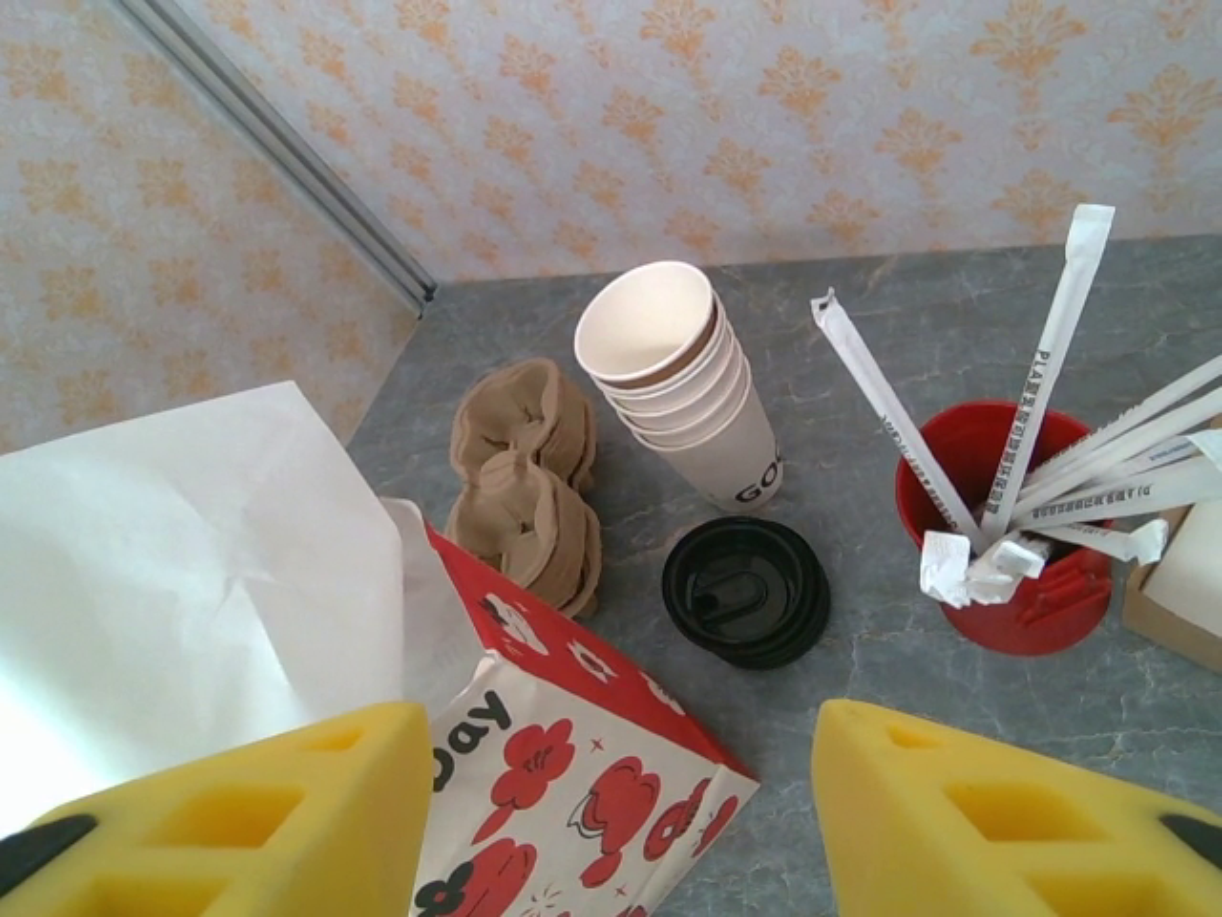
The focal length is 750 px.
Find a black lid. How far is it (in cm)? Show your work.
Location: (745, 581)
Endpoints: (673, 552), (823, 627)
Span in the image = √((823 - 673)² + (627 - 552)²) = 168 px
True span ≈ 10.1 cm
Depth = focal length · true span / span in the image = 750 · 10.1 / 168 = 45.1 cm
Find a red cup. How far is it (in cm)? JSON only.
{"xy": [1054, 610], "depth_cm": 34.8}
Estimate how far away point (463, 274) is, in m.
0.93
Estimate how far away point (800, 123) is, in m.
0.55
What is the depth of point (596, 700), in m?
0.31
